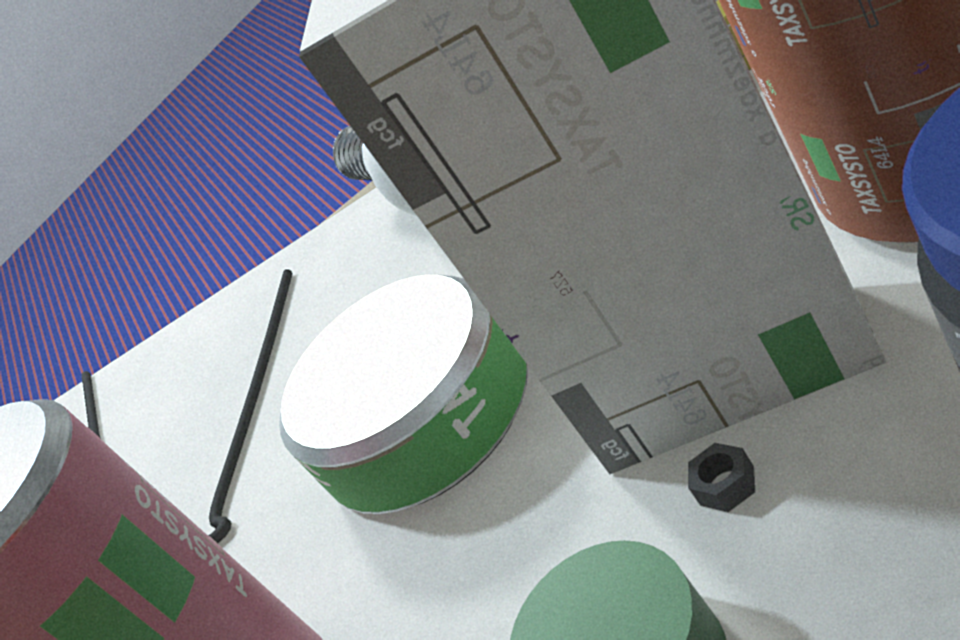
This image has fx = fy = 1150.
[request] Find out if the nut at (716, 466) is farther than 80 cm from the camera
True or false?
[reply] False.
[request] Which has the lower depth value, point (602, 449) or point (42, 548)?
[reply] The closer one is point (42, 548).
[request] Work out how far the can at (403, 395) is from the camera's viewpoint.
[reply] That's 36.6 cm.
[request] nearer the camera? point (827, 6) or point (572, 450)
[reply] Point (827, 6) sits closer.
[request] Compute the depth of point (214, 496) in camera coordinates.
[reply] Maybe 44.0 cm.
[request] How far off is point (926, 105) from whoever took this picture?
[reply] Roughly 30.3 cm.
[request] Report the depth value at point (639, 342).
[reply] Roughly 31.2 cm.
